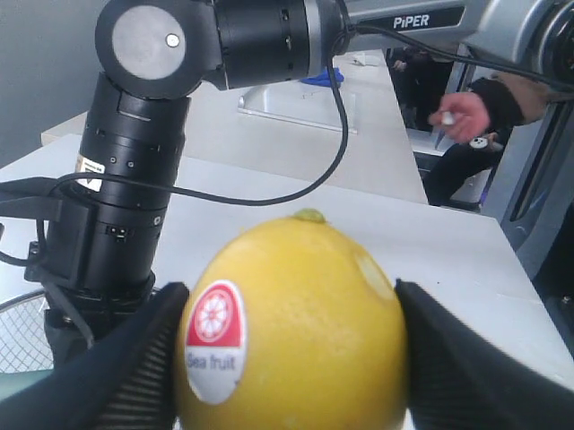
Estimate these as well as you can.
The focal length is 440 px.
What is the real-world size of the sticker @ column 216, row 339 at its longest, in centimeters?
2.3 cm
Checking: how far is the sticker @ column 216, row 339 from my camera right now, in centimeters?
8.4 cm
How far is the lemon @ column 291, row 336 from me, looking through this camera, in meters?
0.082 m
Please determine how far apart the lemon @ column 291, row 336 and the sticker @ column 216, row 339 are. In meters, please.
0.015 m
